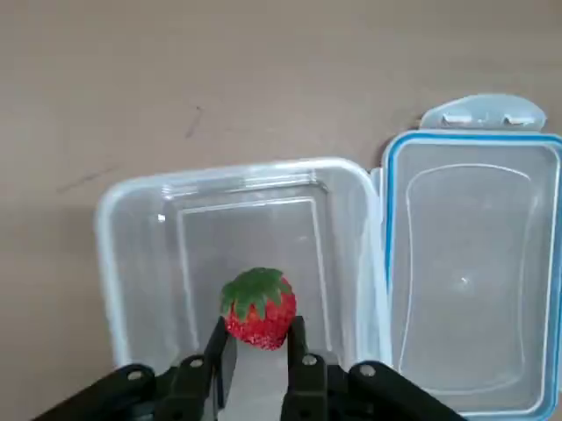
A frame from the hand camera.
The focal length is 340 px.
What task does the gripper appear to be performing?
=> Moving a strawberry at a container
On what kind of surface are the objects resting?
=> The objects are resting on a plain, light brown surface with a few dark marks.
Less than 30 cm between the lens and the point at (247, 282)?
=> Yep
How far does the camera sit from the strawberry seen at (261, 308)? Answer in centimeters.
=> 13.4
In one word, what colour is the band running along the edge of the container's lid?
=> Blue
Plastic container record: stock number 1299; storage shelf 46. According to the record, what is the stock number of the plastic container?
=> 1299
